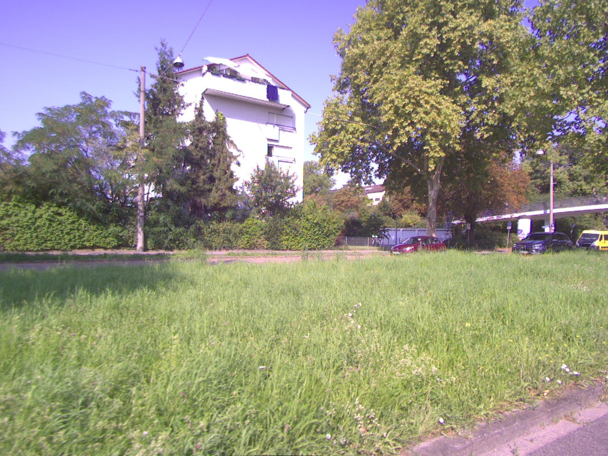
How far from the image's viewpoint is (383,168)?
35.3 metres

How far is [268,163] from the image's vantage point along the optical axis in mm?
28454

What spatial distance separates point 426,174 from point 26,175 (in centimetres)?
2747

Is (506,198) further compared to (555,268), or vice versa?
(506,198)

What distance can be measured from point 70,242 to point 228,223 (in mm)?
9887

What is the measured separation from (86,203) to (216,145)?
9.31 meters

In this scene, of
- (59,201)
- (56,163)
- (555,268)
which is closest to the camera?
(555,268)

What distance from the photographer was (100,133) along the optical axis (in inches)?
865

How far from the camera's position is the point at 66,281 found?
20.5ft

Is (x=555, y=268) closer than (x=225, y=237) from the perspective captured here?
Yes

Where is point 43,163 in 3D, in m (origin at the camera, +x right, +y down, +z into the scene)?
(-13.40, -3.18, 18.56)

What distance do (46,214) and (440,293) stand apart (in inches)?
873

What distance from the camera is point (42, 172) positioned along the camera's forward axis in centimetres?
1895

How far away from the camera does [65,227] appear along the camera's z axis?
2090 cm

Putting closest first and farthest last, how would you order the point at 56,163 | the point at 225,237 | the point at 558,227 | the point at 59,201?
the point at 56,163, the point at 59,201, the point at 225,237, the point at 558,227

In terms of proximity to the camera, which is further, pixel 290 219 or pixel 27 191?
pixel 290 219

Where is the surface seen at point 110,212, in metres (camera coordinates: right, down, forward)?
(-11.88, -0.89, 22.33)

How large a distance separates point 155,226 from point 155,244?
3.97ft

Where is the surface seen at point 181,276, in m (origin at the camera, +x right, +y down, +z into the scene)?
(-2.34, 0.89, 7.01)

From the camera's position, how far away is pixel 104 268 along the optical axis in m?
7.26

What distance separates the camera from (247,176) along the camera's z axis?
32749 mm

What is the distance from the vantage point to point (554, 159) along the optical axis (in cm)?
6563

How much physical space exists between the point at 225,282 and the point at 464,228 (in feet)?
155
